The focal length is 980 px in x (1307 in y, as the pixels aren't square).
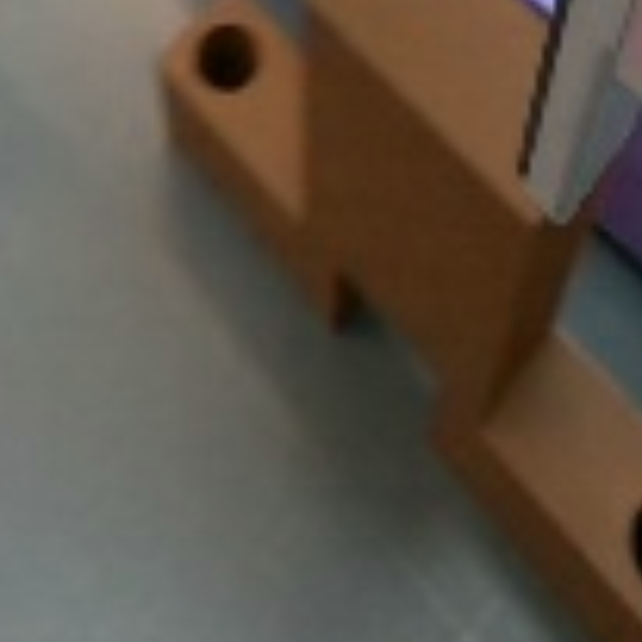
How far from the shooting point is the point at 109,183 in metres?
0.293

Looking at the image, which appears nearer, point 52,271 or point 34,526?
point 34,526

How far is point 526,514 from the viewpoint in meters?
0.241

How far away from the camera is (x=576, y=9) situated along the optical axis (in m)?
0.111

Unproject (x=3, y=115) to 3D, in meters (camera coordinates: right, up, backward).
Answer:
(-0.101, 0.049, -0.301)

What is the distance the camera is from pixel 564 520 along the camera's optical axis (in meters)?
0.230

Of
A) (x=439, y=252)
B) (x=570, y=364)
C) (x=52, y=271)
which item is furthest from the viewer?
(x=52, y=271)

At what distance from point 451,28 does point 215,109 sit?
9.5 cm

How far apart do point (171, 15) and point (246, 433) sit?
11.4 centimetres

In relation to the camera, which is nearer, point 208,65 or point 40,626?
point 40,626

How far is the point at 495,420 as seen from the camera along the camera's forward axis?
0.779 ft

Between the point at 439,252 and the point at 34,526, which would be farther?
the point at 34,526

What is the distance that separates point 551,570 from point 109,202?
14.7 cm

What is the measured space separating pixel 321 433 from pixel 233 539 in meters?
0.031

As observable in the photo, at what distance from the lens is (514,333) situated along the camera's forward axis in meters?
0.211

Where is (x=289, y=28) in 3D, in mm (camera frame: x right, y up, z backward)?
(-10, 73, -316)

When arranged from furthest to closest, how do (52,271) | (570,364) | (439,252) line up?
(52,271) > (570,364) > (439,252)

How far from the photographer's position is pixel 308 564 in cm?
25.6

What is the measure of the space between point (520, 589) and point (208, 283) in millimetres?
105

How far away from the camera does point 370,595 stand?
0.832 ft

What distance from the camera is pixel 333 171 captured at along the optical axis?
0.223 m

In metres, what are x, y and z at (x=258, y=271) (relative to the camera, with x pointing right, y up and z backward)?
(-0.018, 0.011, -0.284)

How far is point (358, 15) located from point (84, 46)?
14.9 cm
